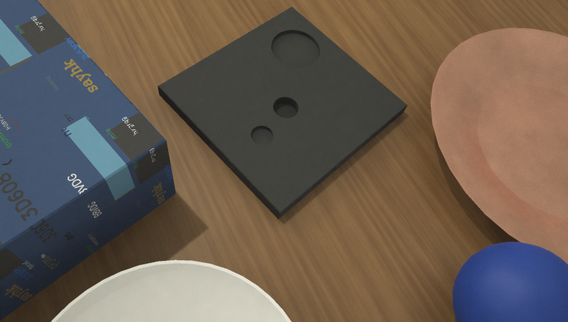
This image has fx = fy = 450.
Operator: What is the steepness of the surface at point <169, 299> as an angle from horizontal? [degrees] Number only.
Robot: 46
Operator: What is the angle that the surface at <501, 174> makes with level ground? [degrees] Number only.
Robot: 1
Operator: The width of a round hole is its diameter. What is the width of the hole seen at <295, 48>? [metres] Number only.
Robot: 0.03
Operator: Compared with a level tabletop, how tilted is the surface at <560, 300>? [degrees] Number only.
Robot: 9
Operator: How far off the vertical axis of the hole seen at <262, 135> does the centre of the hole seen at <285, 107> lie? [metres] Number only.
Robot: 0.03
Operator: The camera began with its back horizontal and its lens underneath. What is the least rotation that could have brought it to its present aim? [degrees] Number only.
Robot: 30
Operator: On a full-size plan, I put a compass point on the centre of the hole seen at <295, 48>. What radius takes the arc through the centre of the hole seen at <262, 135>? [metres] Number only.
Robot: 0.08
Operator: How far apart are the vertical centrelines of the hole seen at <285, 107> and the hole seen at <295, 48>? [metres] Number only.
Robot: 0.05
